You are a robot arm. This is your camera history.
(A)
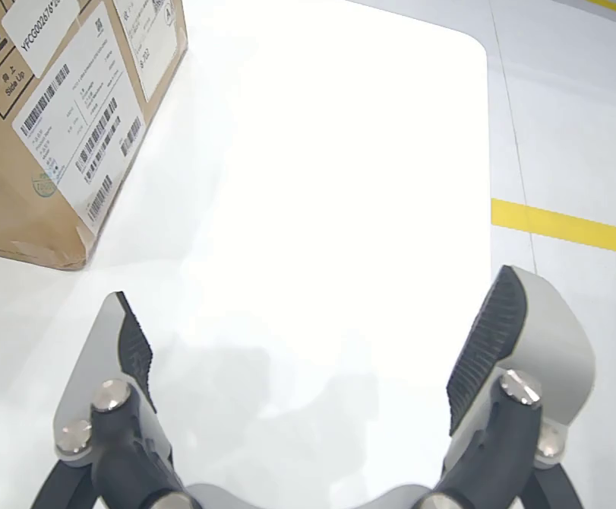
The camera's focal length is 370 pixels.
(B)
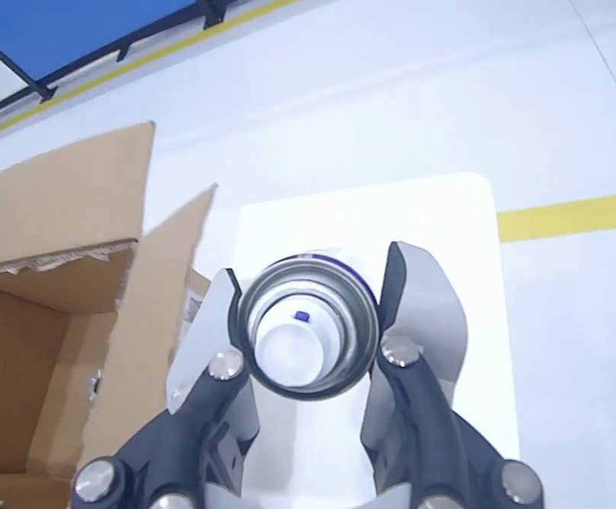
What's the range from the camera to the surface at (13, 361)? ~18.8 inches
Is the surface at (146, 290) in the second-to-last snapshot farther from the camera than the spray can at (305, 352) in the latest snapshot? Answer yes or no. yes
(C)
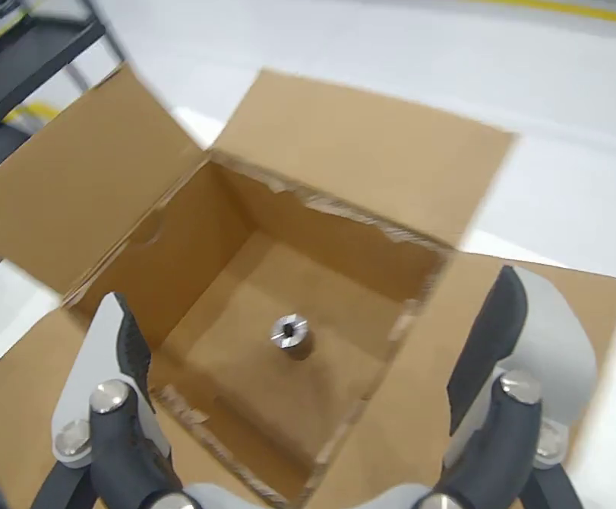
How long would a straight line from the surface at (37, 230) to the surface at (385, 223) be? ~13.1 inches
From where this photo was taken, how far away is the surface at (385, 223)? ~12.8 inches
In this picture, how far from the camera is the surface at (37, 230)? ~14.2 inches
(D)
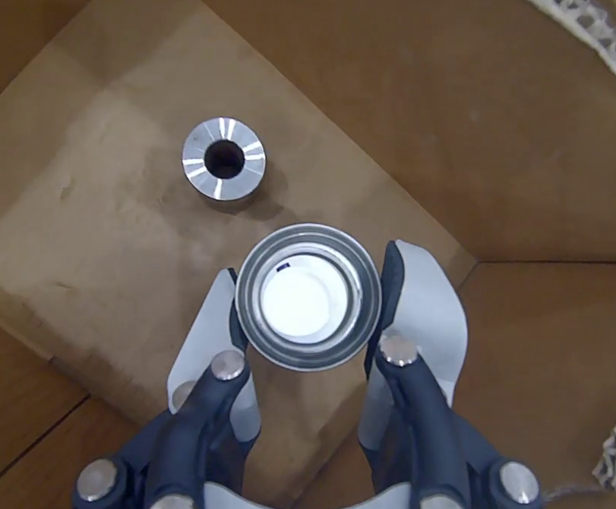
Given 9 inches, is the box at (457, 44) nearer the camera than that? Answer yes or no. yes
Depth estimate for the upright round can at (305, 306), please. ~4.1 inches
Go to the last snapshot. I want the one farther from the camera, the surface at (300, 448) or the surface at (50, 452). the surface at (300, 448)
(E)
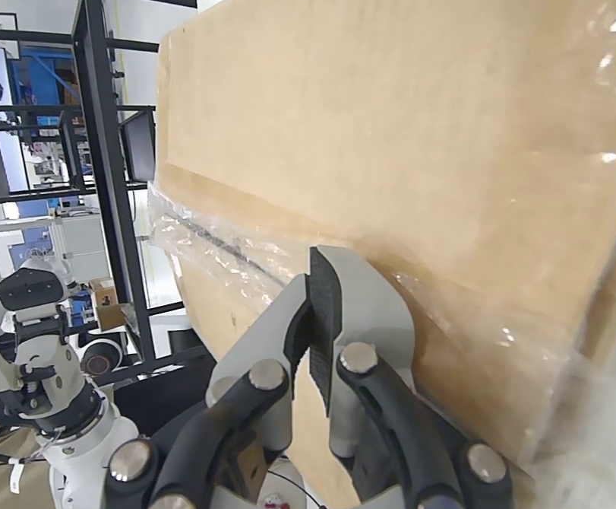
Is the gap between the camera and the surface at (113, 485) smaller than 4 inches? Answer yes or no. yes
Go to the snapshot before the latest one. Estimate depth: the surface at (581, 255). ~6.6 inches
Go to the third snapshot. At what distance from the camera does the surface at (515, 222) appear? ~45.1 inches
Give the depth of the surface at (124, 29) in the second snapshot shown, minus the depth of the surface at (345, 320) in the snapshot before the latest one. 87.5 inches
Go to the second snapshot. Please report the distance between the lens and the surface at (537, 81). ~44.9 inches
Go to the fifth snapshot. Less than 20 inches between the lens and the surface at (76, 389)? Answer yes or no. yes
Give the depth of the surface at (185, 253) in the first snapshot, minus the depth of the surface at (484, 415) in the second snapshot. -1.7 inches
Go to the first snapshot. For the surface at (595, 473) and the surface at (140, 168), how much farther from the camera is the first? ~18.5 inches
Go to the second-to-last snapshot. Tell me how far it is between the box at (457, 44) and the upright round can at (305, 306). ~4.1 inches
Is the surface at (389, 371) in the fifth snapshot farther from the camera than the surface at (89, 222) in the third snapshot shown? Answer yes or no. no
